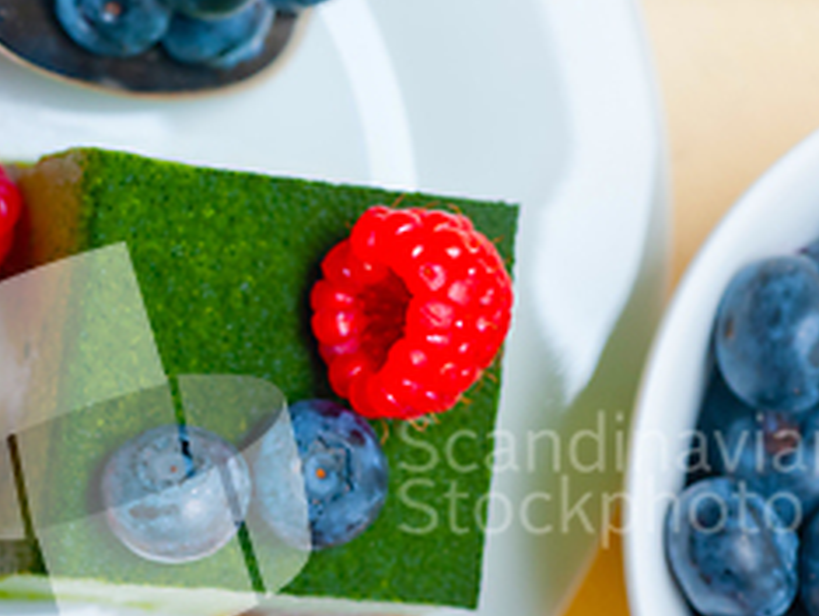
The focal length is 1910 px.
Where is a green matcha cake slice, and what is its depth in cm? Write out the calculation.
Position in the image: (225, 327)
Opposite edges: (22, 187), (477, 579)
Size in the image = √((477 − 22)² + (579 − 187)²) = 601 px
True size ≈ 5.7 cm
Distance from the camera = focal length × true size / size in the image = 1910 × 5.7 / 601 = 18.1 cm
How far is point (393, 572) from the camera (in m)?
0.19
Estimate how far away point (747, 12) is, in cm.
20.8
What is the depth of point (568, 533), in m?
0.20
